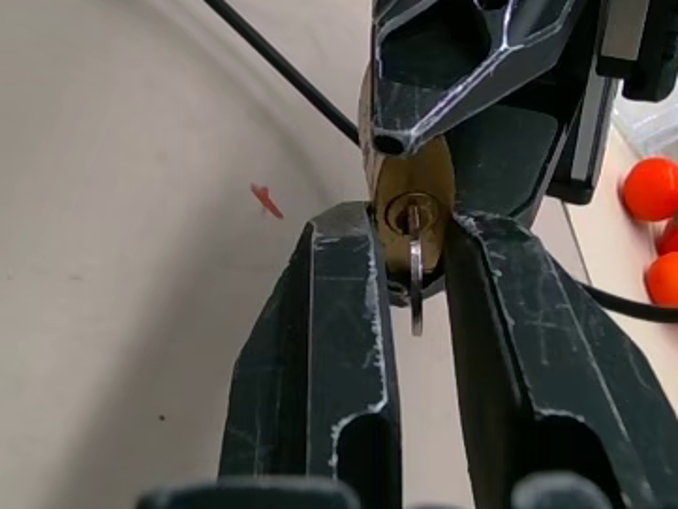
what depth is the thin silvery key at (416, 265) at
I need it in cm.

9.8

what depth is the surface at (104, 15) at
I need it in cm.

22.6

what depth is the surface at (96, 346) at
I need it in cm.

18.7

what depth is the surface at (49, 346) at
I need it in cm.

17.9

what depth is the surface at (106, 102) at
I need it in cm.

21.5

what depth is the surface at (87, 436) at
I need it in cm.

17.9

